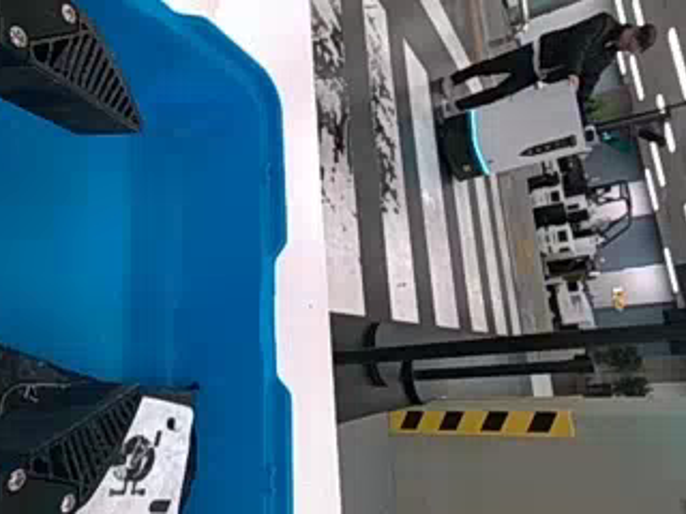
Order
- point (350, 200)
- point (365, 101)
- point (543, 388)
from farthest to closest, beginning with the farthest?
point (543, 388) → point (365, 101) → point (350, 200)

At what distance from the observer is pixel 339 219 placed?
2206 mm

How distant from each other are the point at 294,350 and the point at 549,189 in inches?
374.53

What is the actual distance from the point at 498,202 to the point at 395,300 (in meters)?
4.034

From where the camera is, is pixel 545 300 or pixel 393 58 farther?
pixel 545 300

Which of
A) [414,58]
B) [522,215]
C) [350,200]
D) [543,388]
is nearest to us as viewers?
[350,200]

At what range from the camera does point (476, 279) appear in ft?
14.544

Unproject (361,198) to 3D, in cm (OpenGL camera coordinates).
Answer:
(8.9, 31.0, -246.4)

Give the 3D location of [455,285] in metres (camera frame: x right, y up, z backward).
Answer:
(0.880, -0.229, -3.762)

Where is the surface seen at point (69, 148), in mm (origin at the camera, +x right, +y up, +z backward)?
(-155, 61, -251)

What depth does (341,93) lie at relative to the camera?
2.465 m

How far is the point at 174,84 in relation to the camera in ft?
0.932

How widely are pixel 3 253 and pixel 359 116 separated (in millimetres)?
2531

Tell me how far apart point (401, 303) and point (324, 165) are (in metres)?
0.970

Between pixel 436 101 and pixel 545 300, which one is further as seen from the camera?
pixel 545 300

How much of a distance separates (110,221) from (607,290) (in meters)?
12.588

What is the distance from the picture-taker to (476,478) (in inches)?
80.57

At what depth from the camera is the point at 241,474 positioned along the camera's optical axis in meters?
0.256

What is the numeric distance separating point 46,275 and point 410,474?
2240 mm

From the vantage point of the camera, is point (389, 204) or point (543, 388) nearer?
point (389, 204)

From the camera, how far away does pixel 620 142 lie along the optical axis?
20.548 ft

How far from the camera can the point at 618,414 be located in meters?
1.897

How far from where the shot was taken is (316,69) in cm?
225.2
